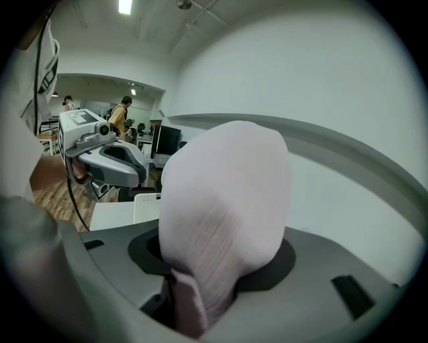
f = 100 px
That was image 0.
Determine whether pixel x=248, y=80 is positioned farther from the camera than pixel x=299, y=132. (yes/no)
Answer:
Yes
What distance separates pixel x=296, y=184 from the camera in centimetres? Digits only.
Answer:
51.5
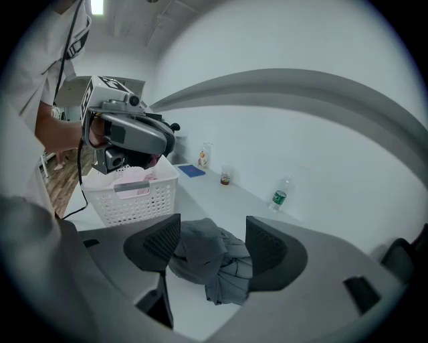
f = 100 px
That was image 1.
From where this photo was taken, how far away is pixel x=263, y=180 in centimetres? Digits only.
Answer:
60.7
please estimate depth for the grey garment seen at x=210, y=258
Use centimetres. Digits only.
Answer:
17.5
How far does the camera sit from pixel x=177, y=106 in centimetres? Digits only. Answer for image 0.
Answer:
169.8
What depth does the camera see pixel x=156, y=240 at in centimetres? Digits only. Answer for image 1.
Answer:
5.6
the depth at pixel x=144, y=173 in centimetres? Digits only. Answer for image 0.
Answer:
12.0
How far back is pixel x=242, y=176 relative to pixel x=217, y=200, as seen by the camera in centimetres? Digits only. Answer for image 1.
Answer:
16.3
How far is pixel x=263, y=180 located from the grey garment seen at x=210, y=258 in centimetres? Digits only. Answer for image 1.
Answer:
56.0
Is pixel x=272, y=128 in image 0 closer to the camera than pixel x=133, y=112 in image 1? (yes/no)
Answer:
No
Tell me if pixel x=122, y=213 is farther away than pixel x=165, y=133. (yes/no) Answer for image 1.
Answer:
Yes
